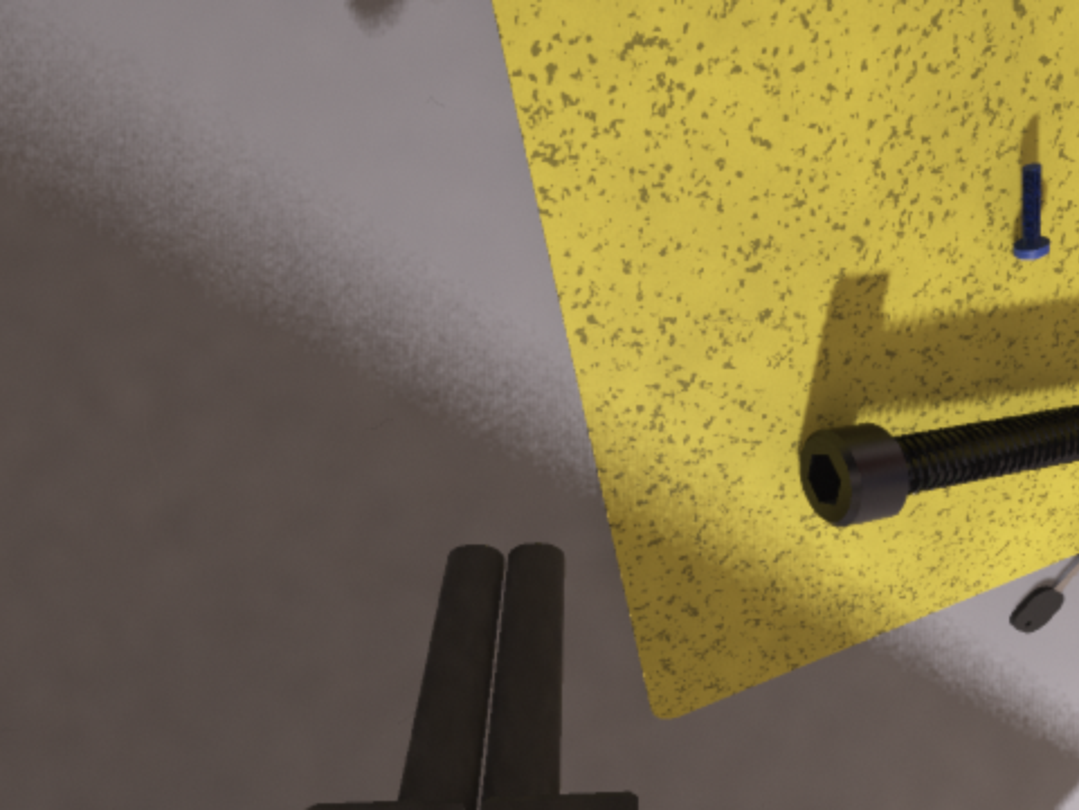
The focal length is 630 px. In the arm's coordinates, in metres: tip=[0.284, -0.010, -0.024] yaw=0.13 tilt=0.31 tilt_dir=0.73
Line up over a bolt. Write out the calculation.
Bolt: pixel (949, 455)
Going straight down, the gripper lands at: (475, 426)
Gap right in the image ~ 0.144 m
Gap up in the image ~ -0.023 m
Image right, in the arm's axes = (cos(yaw), sin(yaw)) = (cos(0.13), sin(0.13)) = (0.992, 0.130)
Image up, in the arm's axes = (-sin(yaw), cos(yaw)) = (-0.130, 0.992)
Move = gap right * image right + gap up * image up = 0.144 * (0.992, 0.130) + (-0.023) * (-0.130, 0.992) = (0.146, -0.004) m
Goal = tip + move = (0.284, -0.010) + (0.146, -0.004) = (0.430, -0.014) m
Length of the move = sqrt(0.146**2 + (-0.004)**2) = 0.146 m
Lined up already (within 0.02 m)? 0.146 >= 0.02, so no
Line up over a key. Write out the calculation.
Key: pixel (1044, 601)
Going straight down, the gripper lands at: (475, 426)
Gap right in the image ~ 0.255 m
Gap up in the image ~ -0.139 m
Image right, in the arm's axes = (cos(yaw), sin(yaw)) = (cos(0.13), sin(0.13)) = (0.992, 0.130)
Image up, in the arm's axes = (-sin(yaw), cos(yaw)) = (-0.130, 0.992)
Move = gap right * image right + gap up * image up = 0.255 * (0.992, 0.130) + (-0.139) * (-0.130, 0.992) = (0.271, -0.105) m
Goal = tip + move = (0.284, -0.010) + (0.271, -0.105) = (0.555, -0.115) m
Length of the move = sqrt(0.271**2 + (-0.105)**2) = 0.291 m
Lined up already (within 0.02 m)? 0.291 >= 0.02, so no
